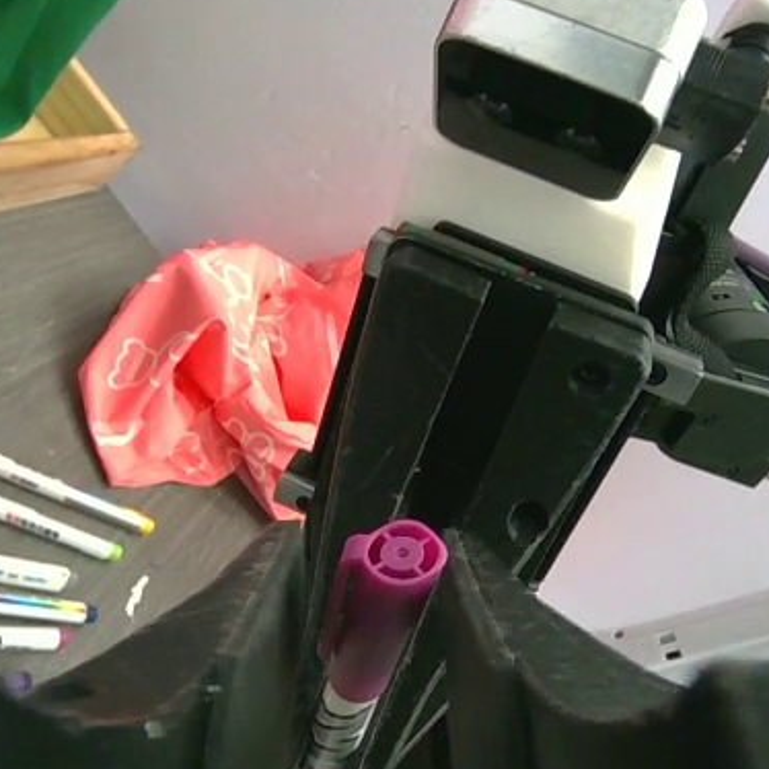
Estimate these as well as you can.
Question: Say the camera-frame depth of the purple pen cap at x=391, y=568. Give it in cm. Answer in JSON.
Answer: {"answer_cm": 11.7}

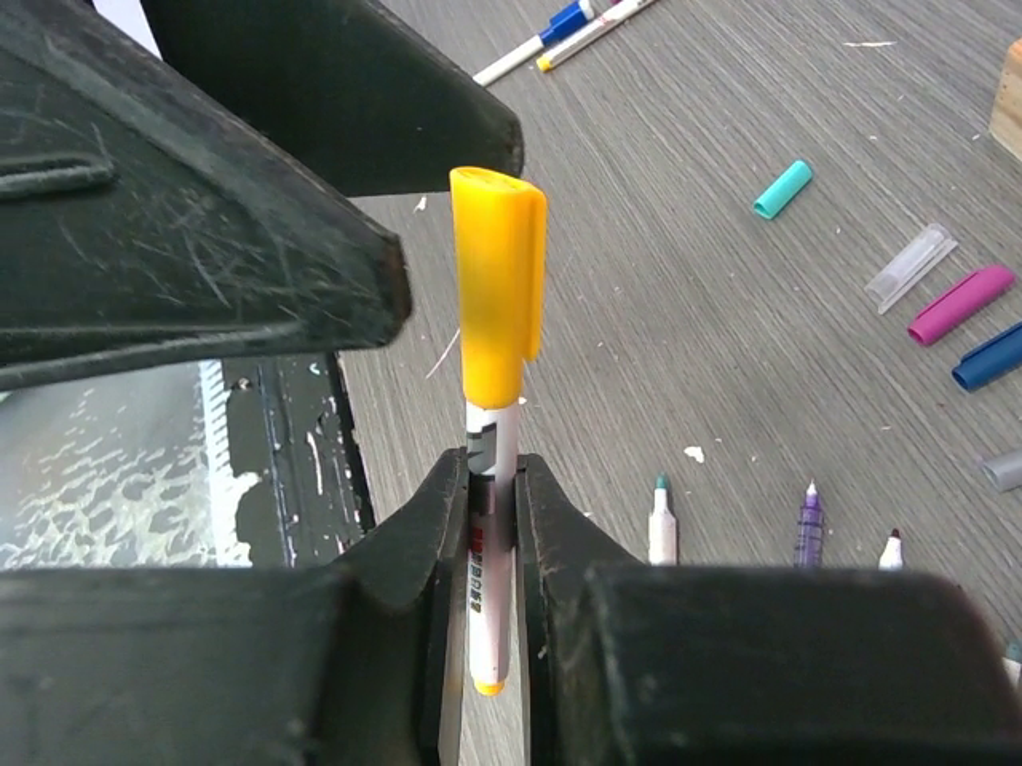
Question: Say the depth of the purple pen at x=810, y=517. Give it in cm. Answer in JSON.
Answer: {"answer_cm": 26.6}

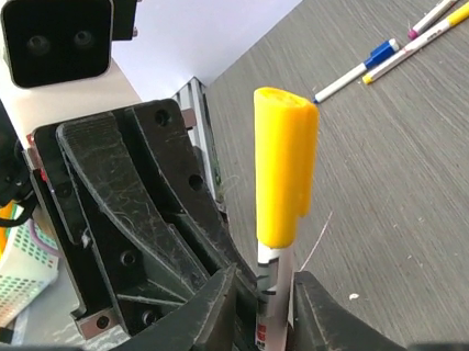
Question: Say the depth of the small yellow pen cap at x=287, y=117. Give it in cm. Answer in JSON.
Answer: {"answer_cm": 9.4}

